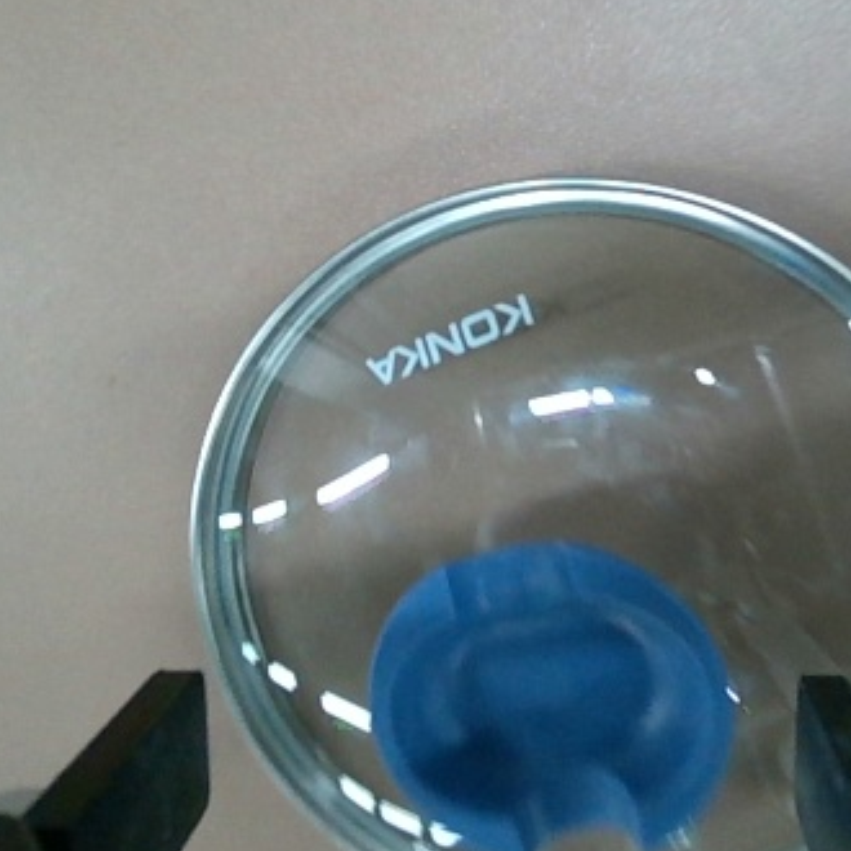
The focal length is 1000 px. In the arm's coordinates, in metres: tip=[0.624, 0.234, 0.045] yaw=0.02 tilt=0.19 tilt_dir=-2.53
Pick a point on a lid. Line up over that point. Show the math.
Lid: at (581, 465)
Spot straight below the gripper: (512, 679)
Offset right in the image: about 0.005 m
Offset up in the image: about 0.022 m
Image right, in the arm's axes = (cos(yaw), sin(yaw)) = (cos(0.02), sin(0.02)) = (1.000, 0.020)
Image up, in the arm's axes = (-sin(yaw), cos(yaw)) = (-0.020, 1.000)
Move = offset right * image right + offset up * image up = 0.005 * (1.000, 0.020) + 0.022 * (-0.020, 1.000) = (0.005, 0.022) m
Target = tip + move = (0.624, 0.234) + (0.005, 0.022) = (0.629, 0.256) m
Distance to move = sqrt(0.005^2 + 0.022^2) = 0.023 m
Lined up before moving (within 0.02 m)? 0.023 >= 0.02, so no
